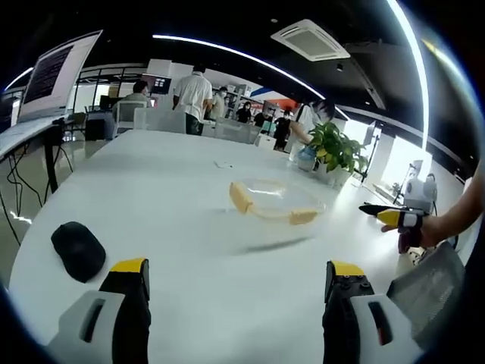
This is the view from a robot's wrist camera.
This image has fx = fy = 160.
distance camera to the point at (130, 205) (m)	0.237
the potted green plant at pixel (335, 148) distance from lens (m)	0.700
closest between the white counter at pixel (174, 189) and the point at (369, 216)	white counter at pixel (174, 189)
